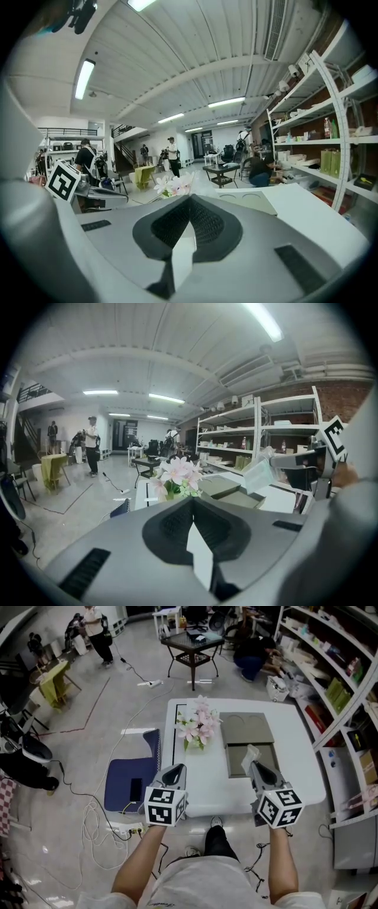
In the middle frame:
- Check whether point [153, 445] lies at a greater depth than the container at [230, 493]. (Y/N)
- Y
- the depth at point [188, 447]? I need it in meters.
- Approx. 4.223 meters
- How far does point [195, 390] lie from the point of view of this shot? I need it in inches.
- Approx. 104.2 inches
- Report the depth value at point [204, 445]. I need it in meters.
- Approx. 2.685 meters
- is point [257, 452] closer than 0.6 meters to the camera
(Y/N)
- N
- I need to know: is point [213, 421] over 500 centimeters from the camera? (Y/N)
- N
